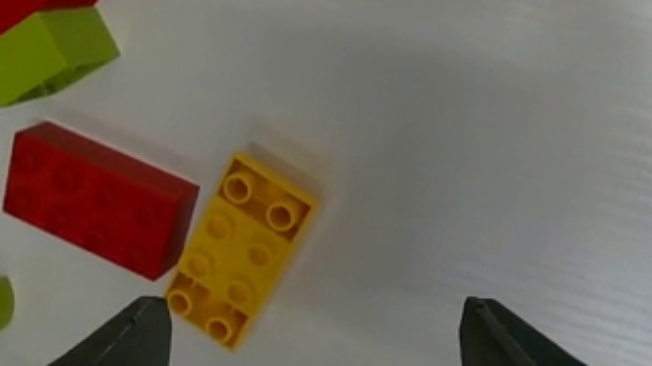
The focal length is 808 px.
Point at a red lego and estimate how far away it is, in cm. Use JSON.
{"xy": [97, 201], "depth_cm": 27.0}
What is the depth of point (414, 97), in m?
0.247
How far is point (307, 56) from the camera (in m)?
0.254
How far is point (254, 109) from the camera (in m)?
0.264
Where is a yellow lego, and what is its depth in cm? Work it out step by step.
Position in the image: (242, 248)
Opposite edges: (196, 227), (285, 273)
Size in pixels = √((285 - 196)² + (273 - 227)²) = 100 px
True size ≈ 3.2 cm
Distance from the camera = focal length · true size / size in pixels = 808 · 3.2 / 100 = 25.9 cm
